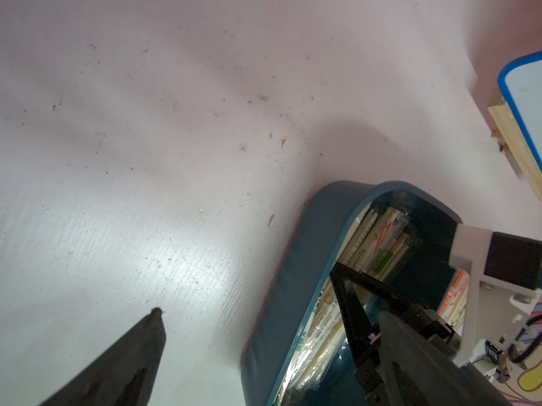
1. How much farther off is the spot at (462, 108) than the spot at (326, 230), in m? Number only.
0.100
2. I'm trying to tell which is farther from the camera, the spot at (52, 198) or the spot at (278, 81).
spot at (278, 81)
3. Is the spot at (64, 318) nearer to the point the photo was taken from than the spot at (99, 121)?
No.
